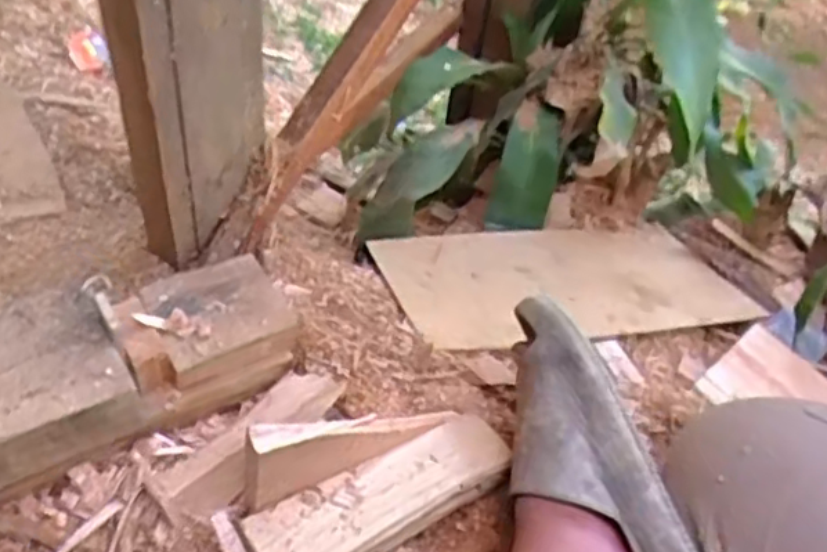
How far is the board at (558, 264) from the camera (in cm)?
94.1
